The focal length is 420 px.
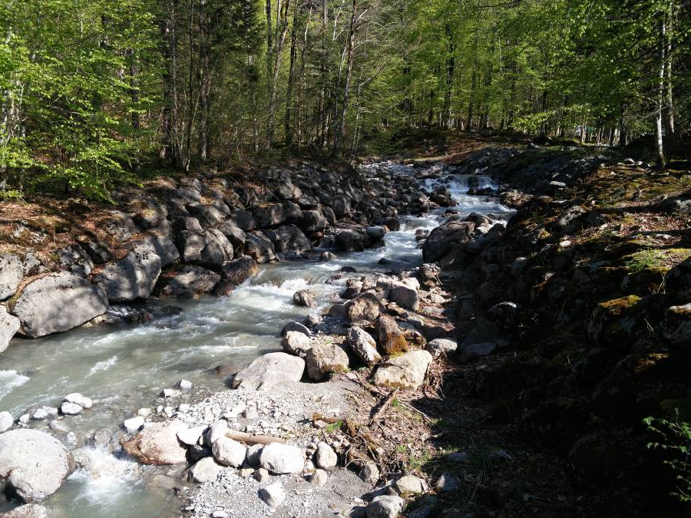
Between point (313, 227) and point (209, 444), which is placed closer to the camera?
point (209, 444)

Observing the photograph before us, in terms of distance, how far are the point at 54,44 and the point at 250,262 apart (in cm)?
713

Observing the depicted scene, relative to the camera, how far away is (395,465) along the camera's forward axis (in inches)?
196

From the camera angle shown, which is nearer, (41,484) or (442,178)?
(41,484)

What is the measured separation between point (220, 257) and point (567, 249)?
30.5 feet

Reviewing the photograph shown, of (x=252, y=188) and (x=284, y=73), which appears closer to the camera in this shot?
(x=252, y=188)

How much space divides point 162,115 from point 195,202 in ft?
19.3

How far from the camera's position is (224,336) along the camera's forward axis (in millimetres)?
9153

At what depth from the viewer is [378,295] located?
10.6 m

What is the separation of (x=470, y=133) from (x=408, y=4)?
1146 centimetres

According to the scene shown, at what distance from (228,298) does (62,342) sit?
157 inches

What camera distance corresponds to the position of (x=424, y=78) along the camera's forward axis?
35515 mm

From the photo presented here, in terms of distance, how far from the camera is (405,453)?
515 centimetres

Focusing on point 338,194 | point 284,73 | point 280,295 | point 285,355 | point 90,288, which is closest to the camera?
point 285,355

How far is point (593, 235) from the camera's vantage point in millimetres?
8556

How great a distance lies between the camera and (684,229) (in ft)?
24.2

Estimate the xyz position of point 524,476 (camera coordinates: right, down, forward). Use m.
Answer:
(1.87, 2.29, 4.36)

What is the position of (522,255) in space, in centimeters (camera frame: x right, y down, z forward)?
(439, -8, 1032)

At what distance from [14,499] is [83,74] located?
9889mm

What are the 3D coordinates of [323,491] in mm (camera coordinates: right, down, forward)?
(-245, 2604, 4670)

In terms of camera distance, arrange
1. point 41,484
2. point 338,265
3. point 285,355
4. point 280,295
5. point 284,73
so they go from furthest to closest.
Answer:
1. point 284,73
2. point 338,265
3. point 280,295
4. point 285,355
5. point 41,484

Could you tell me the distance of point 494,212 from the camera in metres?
19.5

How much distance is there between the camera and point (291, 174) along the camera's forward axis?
18.7 meters
